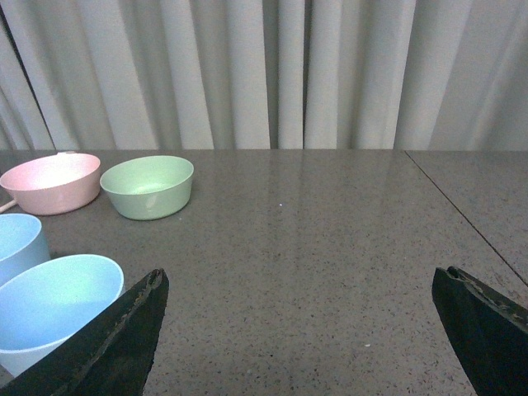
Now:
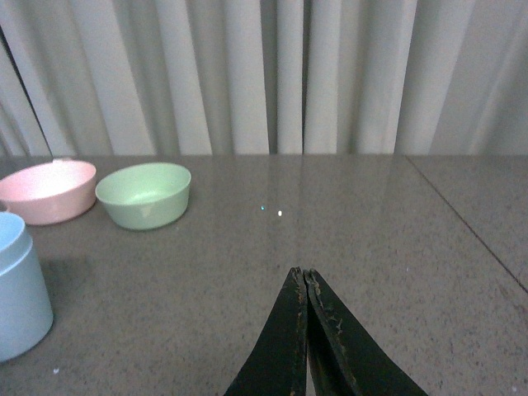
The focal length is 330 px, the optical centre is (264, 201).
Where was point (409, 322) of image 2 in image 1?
[407, 306]
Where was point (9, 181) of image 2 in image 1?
[14, 173]
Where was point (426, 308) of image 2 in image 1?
[423, 293]
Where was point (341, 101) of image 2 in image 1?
[342, 98]
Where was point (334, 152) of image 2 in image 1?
[334, 147]
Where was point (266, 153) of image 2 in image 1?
[267, 147]
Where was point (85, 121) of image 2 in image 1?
[89, 116]
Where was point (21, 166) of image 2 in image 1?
[25, 158]
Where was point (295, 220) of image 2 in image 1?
[296, 211]
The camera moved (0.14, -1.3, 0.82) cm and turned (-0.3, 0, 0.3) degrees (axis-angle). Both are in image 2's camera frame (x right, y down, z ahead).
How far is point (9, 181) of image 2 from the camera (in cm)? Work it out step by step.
Match in image 1: (14, 173)
Lens distortion: small
Without the rotation = (14, 173) rotated by (0.3, 0, -0.3) degrees = (14, 173)
Parallax in y = 173 - 181 = -8 px, too small to triangulate
Depth ≈ 43.4 cm
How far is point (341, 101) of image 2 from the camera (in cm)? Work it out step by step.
Match in image 1: (342, 98)
Lens distortion: small
Without the rotation = (342, 98) rotated by (0.3, 0, -0.3) degrees = (342, 96)
Parallax in y = 96 - 101 = -5 px, too small to triangulate
Depth ≈ 59.3 cm
